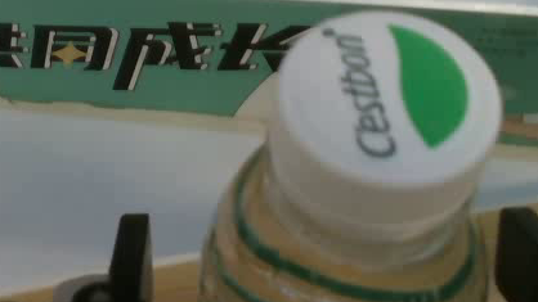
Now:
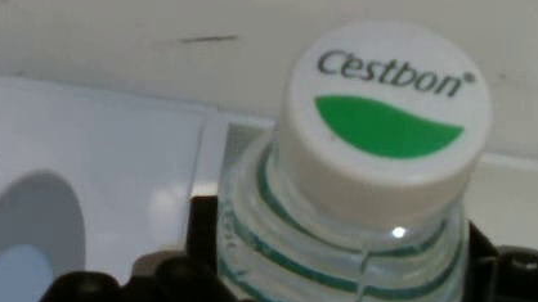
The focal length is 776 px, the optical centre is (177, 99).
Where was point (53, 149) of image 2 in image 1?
out of view
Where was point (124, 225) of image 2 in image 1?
out of view
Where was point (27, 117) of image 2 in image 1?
out of view
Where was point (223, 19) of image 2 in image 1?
out of view
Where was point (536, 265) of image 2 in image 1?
on the gripper
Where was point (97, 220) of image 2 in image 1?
out of view
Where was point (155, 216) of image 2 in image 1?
out of view
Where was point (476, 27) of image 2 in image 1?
out of view
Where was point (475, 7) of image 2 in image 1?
out of view
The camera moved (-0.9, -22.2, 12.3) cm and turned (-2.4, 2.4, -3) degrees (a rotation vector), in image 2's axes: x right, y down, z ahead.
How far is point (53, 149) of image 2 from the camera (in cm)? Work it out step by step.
Same point in image 1: out of view, so can't triangulate
Depth by eye ≈ 24.6 cm
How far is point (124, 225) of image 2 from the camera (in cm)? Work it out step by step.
Same point in image 1: out of view, so can't triangulate
Depth by eye ≈ 23.4 cm
